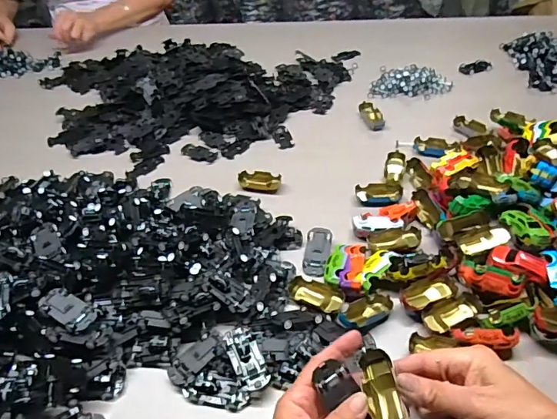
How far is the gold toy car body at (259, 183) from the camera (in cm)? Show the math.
Edges: (237, 178), (281, 184)
Actual span ≈ 6.6 cm
Span in pixels = sqrt((281 - 237)^2 + (184 - 178)^2) = 44 px
Focal length ≈ 440 px
Distance = focal length * actual span / span in pixels = 440 * 6.6 / 44 = 66.0 cm
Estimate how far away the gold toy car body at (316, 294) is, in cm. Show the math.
Edges: (288, 284), (343, 305)
Actual span ≈ 6.7 cm
Span in pixels = sqrt((343 - 288)^2 + (305 - 284)^2) = 59 px
Distance = focal length * actual span / span in pixels = 440 * 6.7 / 59 = 50.0 cm
